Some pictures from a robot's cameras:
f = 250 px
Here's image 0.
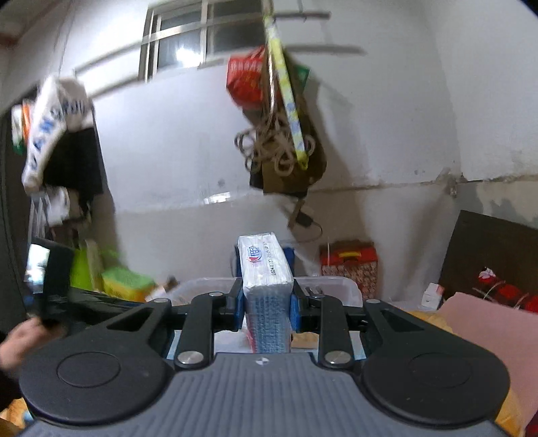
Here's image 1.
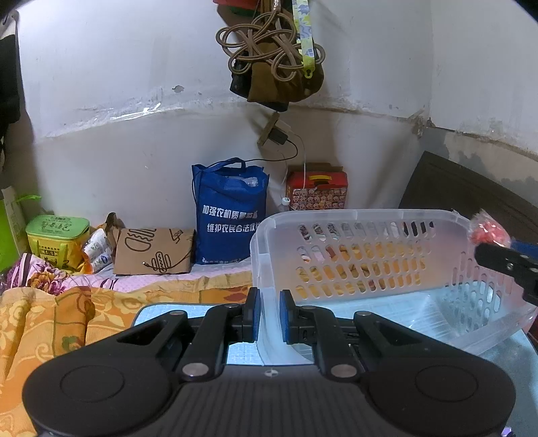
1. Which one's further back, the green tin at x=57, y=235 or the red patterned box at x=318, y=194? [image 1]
the red patterned box
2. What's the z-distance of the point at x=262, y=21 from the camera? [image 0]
37.7 inches
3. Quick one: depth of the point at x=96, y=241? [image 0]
46.4 inches
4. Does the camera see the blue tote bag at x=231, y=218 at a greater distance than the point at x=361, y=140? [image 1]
no
